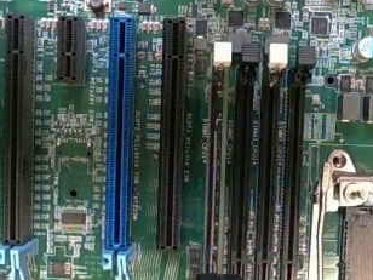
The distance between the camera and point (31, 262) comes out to 0.19 m.
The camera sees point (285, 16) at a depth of 0.19 m.
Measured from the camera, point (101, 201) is 0.19 m away.
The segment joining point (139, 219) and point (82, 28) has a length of 0.08 m.
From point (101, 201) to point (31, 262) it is 0.04 m.
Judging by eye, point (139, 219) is 0.19 m from the camera.
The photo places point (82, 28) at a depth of 0.19 m.
